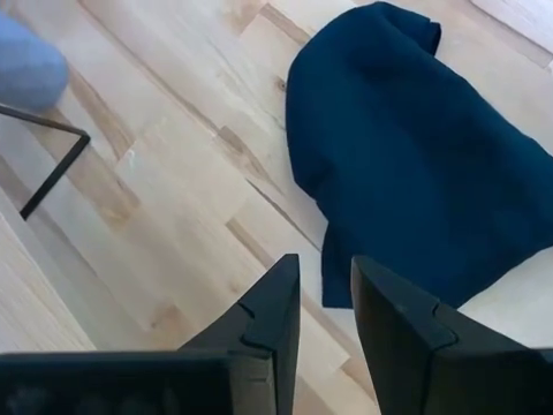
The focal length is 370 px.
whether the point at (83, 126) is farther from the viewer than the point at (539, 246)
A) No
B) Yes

B)

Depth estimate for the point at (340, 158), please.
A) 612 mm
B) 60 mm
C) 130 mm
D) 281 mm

D)

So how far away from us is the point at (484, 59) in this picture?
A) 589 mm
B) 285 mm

B)

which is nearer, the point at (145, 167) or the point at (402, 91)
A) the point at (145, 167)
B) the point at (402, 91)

B)

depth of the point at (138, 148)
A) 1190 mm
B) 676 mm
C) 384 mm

C)

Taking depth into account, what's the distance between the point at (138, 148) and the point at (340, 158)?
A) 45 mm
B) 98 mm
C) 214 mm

C)

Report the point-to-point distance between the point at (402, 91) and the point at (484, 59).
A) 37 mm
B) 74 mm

B)

